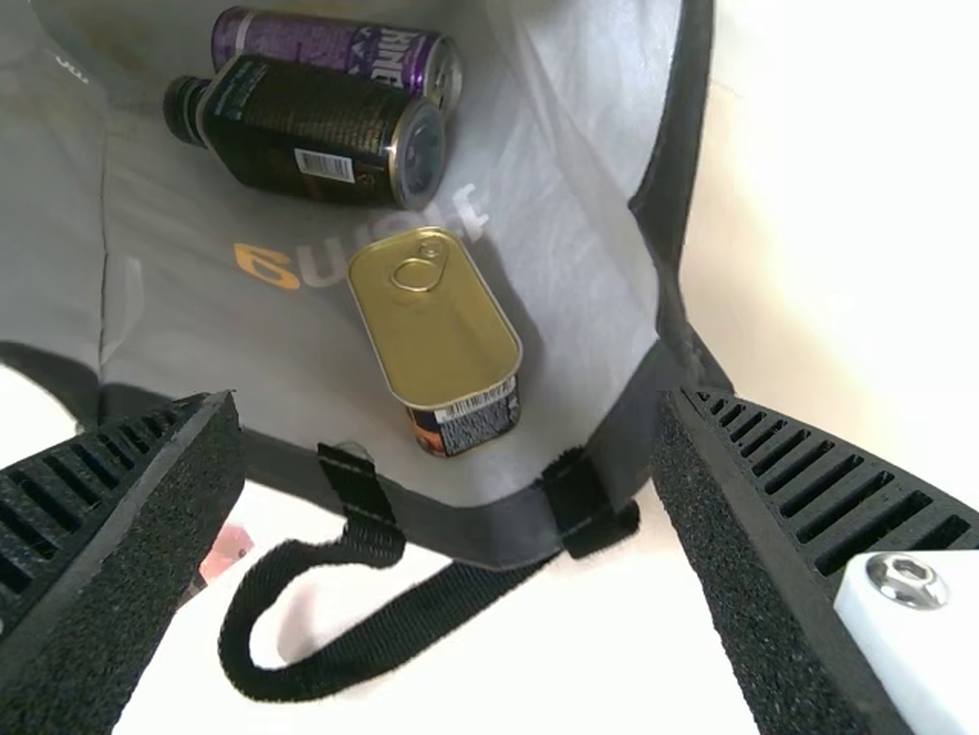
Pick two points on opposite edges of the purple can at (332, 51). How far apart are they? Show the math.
Actual size ≈ 15.3 cm
Endpoints: (212, 30), (460, 75)
Apparent size = √((460 − 212)² + (75 − 30)²) = 252 px
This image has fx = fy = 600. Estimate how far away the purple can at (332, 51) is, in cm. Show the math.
Depth = focal length × actual size / apparent size = 600 × 15.3 / 252 = 36.4 cm
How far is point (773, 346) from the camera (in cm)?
29.2
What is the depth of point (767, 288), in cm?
30.7
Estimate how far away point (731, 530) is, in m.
0.079
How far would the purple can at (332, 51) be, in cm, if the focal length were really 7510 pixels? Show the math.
Depth = focal length × actual size / apparent size = 7510 × 15.3 / 252 = 456.0 cm
